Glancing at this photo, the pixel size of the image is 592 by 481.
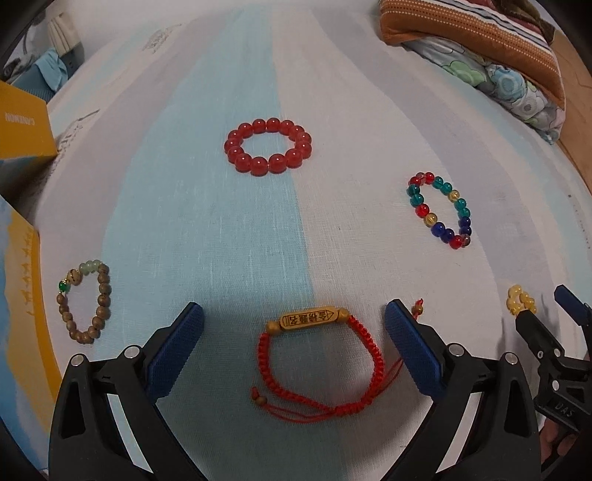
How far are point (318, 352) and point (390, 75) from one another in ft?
1.403

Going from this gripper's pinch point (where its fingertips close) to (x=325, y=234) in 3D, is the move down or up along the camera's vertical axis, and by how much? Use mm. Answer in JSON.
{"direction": "up", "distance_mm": 40}

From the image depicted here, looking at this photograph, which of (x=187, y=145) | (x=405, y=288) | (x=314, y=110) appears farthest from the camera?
(x=314, y=110)

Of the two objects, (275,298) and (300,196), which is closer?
(275,298)

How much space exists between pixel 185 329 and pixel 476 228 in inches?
8.66

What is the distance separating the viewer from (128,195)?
0.147 metres

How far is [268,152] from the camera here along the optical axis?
0.561 ft

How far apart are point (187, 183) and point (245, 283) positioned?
0.299ft

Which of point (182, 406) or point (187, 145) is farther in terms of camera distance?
point (187, 145)

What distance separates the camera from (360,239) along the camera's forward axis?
5.44 inches

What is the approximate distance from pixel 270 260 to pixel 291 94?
20.5 centimetres

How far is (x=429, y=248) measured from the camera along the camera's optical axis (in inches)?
5.43

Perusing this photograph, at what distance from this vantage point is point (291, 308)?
4.60 inches

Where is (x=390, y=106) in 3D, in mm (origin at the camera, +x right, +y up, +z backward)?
(119, 170, -227)

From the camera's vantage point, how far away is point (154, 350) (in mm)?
66

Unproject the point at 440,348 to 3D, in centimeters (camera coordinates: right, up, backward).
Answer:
(5.5, -4.0, -6.6)

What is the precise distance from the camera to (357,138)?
0.186m

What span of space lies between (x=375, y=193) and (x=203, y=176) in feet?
0.421

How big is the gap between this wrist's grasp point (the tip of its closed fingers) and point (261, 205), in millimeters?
65

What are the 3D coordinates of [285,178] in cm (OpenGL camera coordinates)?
(-0.6, 4.6, -15.8)

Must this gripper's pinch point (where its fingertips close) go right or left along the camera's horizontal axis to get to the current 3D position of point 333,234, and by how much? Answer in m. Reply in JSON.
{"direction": "right", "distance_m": 0.025}

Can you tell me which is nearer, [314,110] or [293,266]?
[293,266]

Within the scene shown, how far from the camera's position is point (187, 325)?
0.305ft

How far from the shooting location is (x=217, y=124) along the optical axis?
0.190 metres

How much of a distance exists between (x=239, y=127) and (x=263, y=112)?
0.131ft

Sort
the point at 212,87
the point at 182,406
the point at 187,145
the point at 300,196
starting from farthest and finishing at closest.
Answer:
1. the point at 212,87
2. the point at 187,145
3. the point at 300,196
4. the point at 182,406

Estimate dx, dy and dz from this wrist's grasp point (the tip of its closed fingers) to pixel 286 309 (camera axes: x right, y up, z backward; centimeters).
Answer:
(-0.3, 0.0, 1.4)
